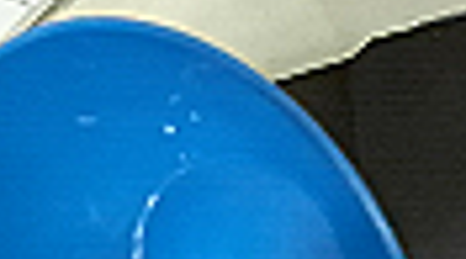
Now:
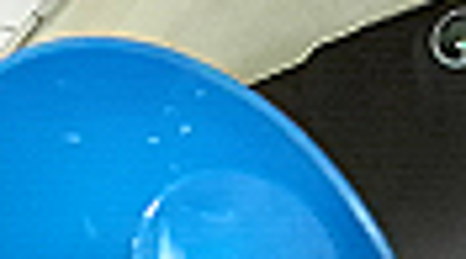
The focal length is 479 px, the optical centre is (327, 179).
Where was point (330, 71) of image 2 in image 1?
[383, 67]
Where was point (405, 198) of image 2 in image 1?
[462, 206]
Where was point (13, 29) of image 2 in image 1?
[29, 4]
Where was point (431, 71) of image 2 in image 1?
out of view
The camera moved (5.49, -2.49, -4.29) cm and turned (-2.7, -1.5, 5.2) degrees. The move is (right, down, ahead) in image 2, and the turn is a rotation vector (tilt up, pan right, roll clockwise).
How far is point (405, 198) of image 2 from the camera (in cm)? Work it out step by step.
In image 1: (462, 206)
Lens distortion: small
Corrected for the turn = (462, 206) rotated by (2.7, 1.5, -5.2) degrees = (476, 171)
Shift in x = 476 - 405 = 71 px
Pixels from centre = 476 - 327 = 149 px
Depth = (focal length * move right - pixels from centre * move ahead) / shift = (479 * 5.49 - 149 * (-4.29)) / 71 = (2629.71 - (-639.21)) / 71 = 3268.92 / 71 = 46.0 cm
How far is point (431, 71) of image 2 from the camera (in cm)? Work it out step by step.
In image 1: out of view, so can't triangulate
Depth ~ 45.6 cm
